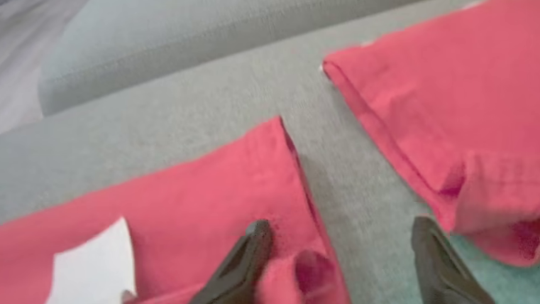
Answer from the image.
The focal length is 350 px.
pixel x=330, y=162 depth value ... 15.0 cm.
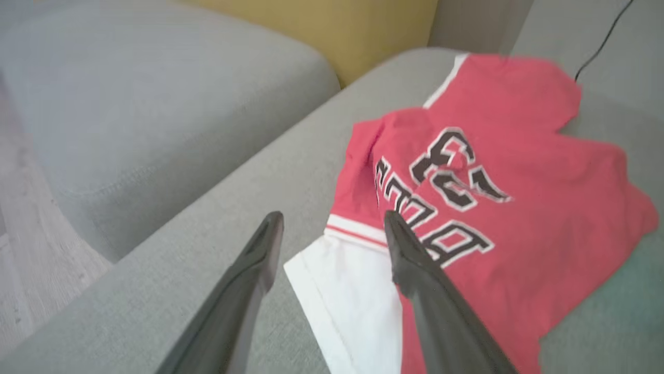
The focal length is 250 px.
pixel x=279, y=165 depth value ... 33.3 cm.
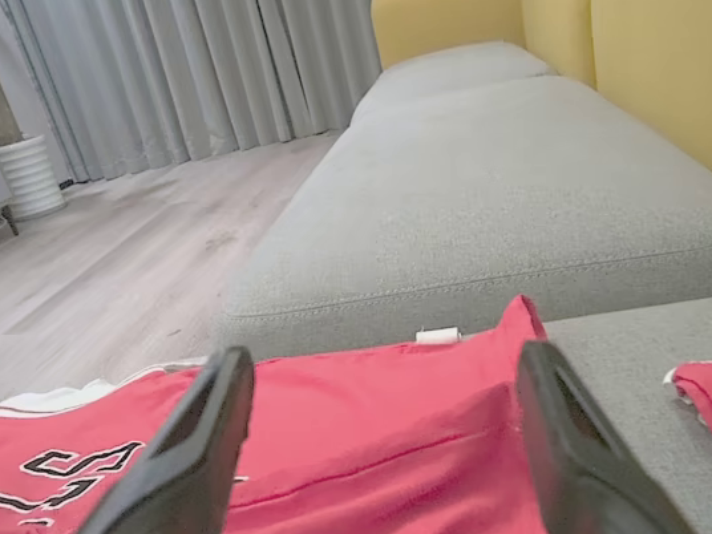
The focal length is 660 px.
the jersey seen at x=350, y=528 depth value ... 23.9 cm.
